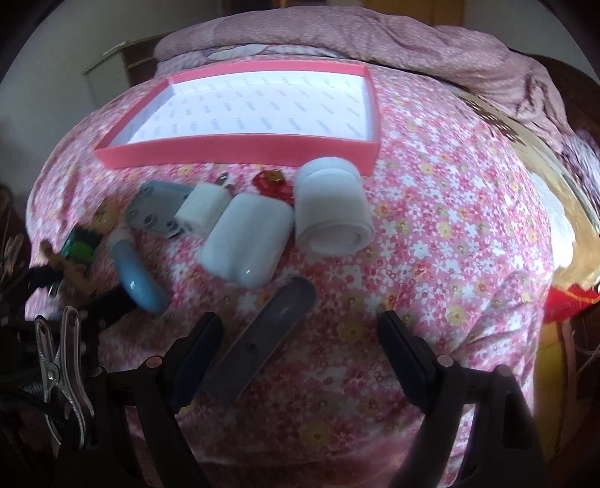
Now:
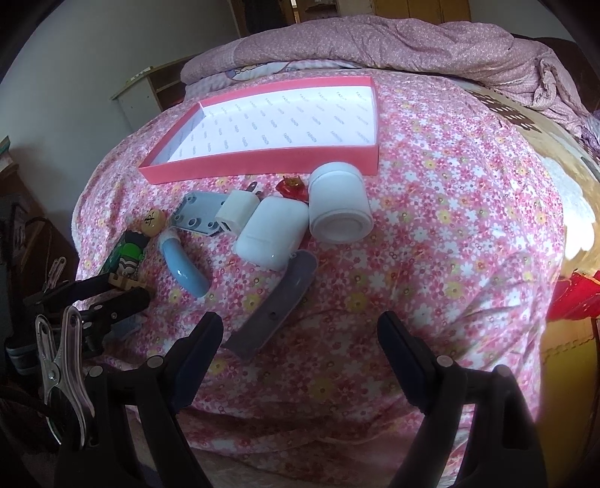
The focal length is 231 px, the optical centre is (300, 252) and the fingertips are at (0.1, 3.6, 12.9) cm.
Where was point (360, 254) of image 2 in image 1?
[353, 271]
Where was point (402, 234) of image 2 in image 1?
[401, 249]
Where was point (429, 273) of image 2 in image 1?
[432, 297]
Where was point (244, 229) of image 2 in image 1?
[212, 233]
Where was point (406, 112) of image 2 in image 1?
[399, 108]
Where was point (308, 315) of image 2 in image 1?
[294, 345]
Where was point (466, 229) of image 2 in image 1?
[466, 245]
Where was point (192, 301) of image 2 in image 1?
[149, 321]
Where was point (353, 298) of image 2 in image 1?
[347, 326]
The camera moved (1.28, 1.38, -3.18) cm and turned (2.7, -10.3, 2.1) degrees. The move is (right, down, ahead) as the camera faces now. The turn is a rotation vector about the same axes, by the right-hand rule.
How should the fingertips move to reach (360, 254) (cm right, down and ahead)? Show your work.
In image 1: (353, 271)
Lens distortion: small
Without the rotation = (353, 271) rotated by (-2.7, 10.3, -2.1) degrees = (400, 281)
Disparity in x = 400 - 360 = 40 px
Pixels from centre = 400 - 300 = 100 px
Depth = (focal length * move right - pixels from centre * move ahead) / disparity = (231 * 1.28 - 100 * (-3.18)) / 40 = (295.68 - (-318)) / 40 = 613.68 / 40 = 15.3 cm
Right of the camera = (x - centre x) * depth / focal length = (360 - 300) * 15.3 / 231 = 4.0 cm
Down from the camera = (y - centre y) * depth / focal length = (254 - 252) * 15.3 / 231 = 0.1 cm
Offset = (right, down, depth) - fingertips = (4.0, 0.1, 15.3) - (0.1, 3.6, 12.9) = (3.9, -3.5, 2.4) cm
Between the fingers? no
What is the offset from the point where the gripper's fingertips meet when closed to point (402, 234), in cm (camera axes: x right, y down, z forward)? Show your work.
In image 1: (401, 249)
Lens distortion: small
Without the rotation = (401, 249) rotated by (-2.7, 10.3, -2.1) degrees = (455, 255)
Disparity in x = 455 - 402 = 53 px
Pixels from centre = 455 - 300 = 155 px
Depth = (focal length * move right - pixels from centre * move ahead) / disparity = (231 * 1.28 - 155 * (-3.18)) / 53 = (295.68 - (-492.9)) / 53 = 788.58 / 53 = 14.9 cm
Right of the camera ~ 7.1 cm
Down from the camera ~ -1.2 cm
Offset = (right, down, depth) - fingertips = (7.1, -1.2, 14.9) - (0.1, 3.6, 12.9) = (7.0, -4.8, 2.0) cm
Between the fingers? no
